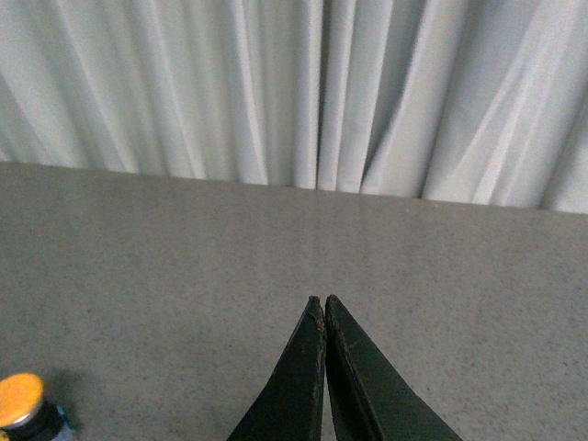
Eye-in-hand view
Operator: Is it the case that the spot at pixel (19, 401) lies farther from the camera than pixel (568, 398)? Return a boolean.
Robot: false
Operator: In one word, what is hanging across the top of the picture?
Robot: Curtain
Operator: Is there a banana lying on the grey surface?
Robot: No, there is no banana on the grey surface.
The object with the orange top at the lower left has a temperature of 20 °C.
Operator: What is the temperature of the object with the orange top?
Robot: 20 °C
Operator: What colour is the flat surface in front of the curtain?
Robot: The flat surface is grey.
